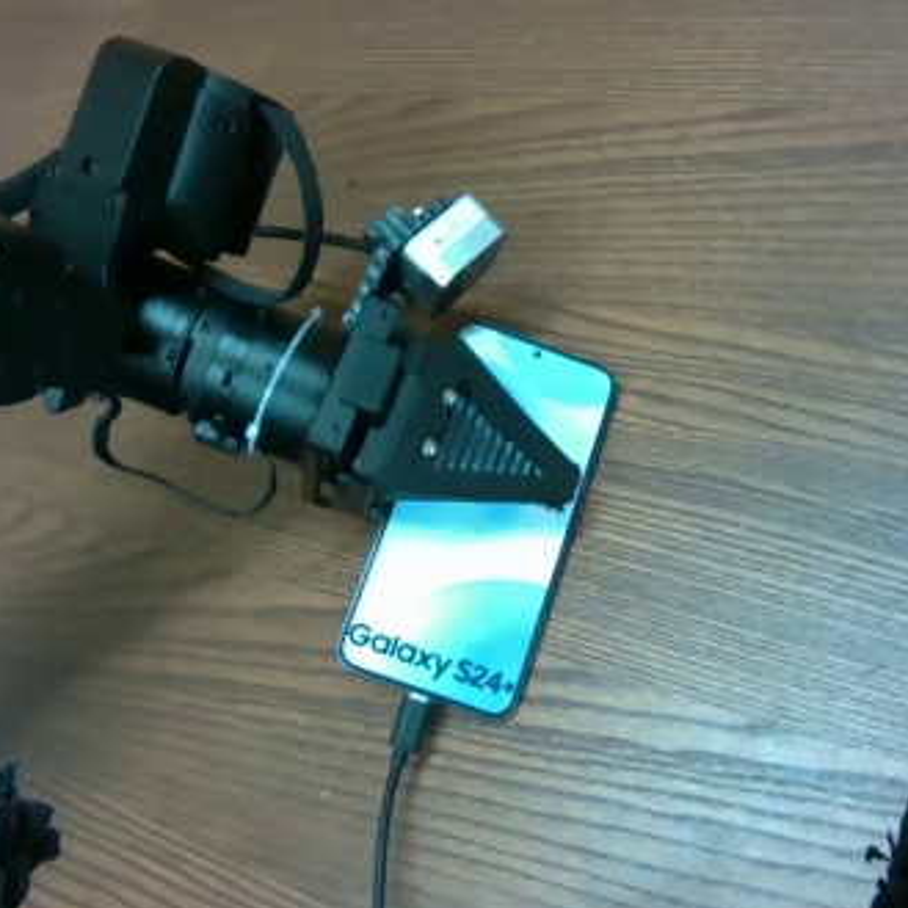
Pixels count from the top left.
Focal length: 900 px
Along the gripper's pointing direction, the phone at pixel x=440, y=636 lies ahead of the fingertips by 0.239m.
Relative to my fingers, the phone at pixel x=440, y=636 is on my left.
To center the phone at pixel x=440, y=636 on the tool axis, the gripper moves 0.013m to the left and 0.135m down.
